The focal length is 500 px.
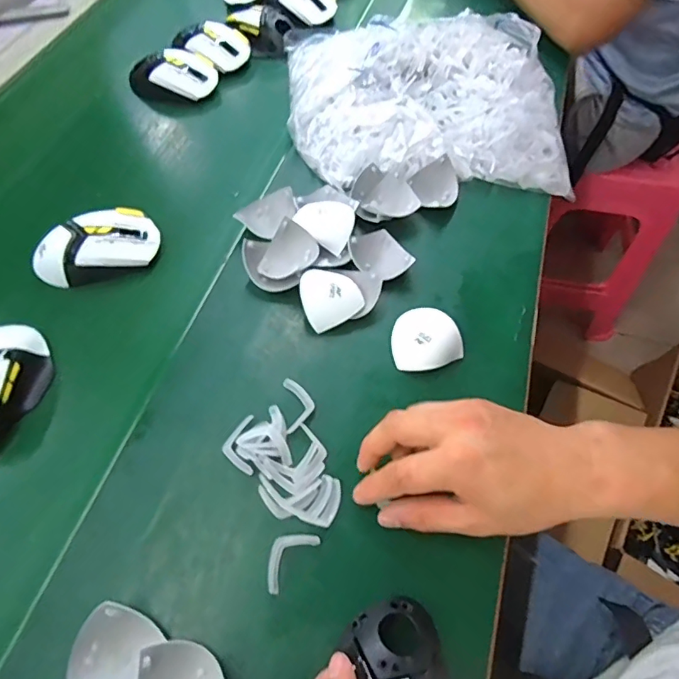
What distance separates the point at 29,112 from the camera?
667 mm

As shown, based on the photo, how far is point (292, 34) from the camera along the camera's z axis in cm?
65.5

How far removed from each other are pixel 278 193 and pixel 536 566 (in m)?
0.455

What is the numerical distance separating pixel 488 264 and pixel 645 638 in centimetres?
35.1

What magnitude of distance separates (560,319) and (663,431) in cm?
105.3

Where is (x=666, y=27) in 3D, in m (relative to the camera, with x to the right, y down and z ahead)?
(0.453, -0.431, 0.687)

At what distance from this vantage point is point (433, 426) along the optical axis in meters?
0.334

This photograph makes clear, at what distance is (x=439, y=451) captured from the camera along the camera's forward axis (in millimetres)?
325

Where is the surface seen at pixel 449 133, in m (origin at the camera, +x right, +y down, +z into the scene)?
(0.126, -0.236, 0.569)

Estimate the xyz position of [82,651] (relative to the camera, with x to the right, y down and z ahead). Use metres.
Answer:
(-0.164, 0.199, 0.316)

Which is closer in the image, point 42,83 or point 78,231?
point 78,231

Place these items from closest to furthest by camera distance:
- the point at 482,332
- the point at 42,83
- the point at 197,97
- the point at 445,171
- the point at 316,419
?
1. the point at 316,419
2. the point at 482,332
3. the point at 445,171
4. the point at 197,97
5. the point at 42,83

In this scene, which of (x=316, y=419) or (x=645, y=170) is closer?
(x=316, y=419)

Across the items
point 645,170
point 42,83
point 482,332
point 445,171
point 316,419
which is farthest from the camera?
point 645,170

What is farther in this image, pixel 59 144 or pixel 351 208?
pixel 59 144

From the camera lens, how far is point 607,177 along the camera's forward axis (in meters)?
0.945

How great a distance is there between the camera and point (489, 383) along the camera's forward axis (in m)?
0.434

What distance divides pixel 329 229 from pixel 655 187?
0.784m

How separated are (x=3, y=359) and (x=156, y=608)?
230mm

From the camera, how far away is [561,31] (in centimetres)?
64.6

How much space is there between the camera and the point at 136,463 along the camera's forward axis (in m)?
0.390

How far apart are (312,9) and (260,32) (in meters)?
0.089

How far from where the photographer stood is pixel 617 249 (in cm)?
139.9
